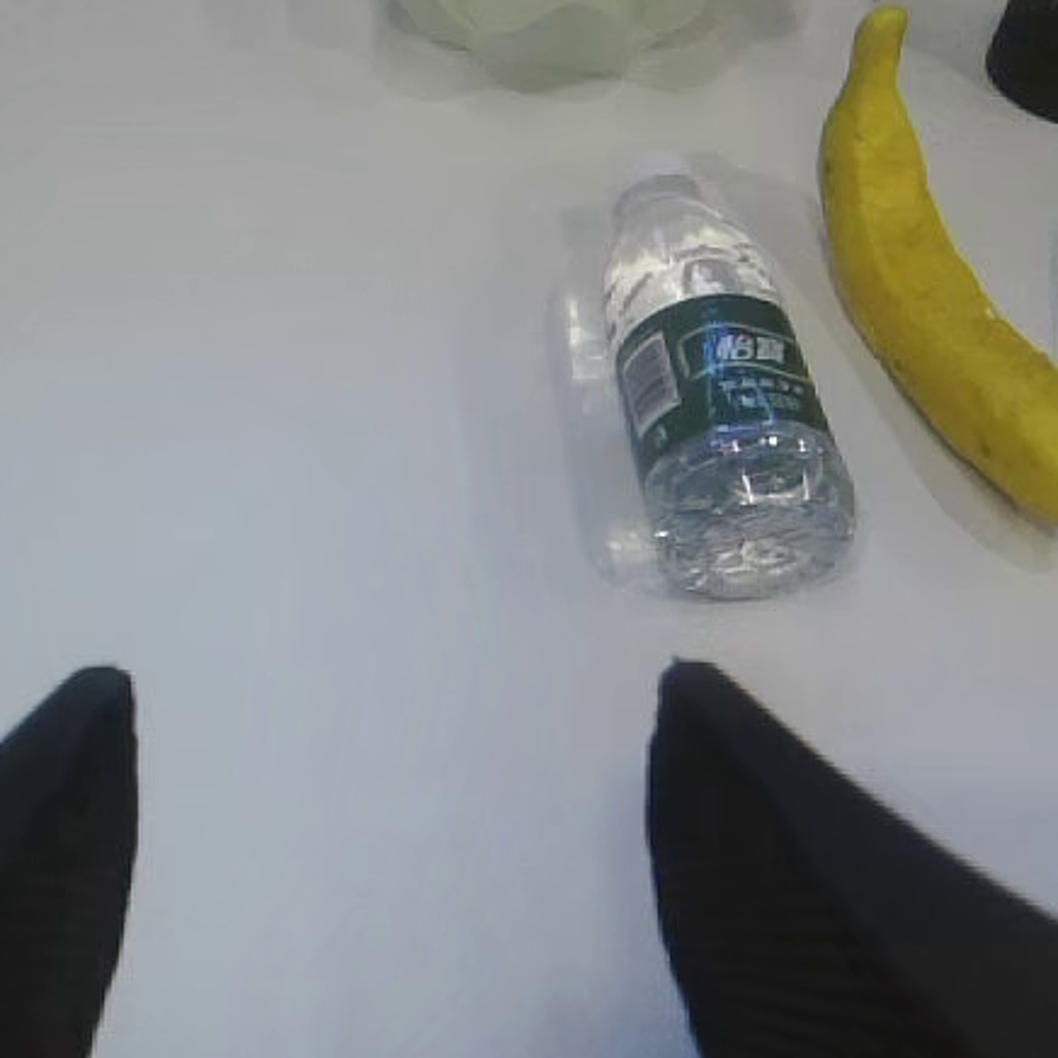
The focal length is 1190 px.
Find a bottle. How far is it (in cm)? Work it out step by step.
Location: (748, 493)
Edge pixels: (622, 397), (802, 354)
Apparent span = √((802 − 622)² + (397 − 354)²) = 185 px
Actual span ≈ 5.6 cm
Distance = focal length × actual span ÷ apparent span = 1190 × 5.6 ÷ 185 = 36.0 cm
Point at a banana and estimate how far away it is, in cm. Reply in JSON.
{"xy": [986, 389], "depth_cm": 38.9}
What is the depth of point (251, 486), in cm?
41.8
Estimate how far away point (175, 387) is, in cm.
44.8
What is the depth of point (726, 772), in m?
0.097
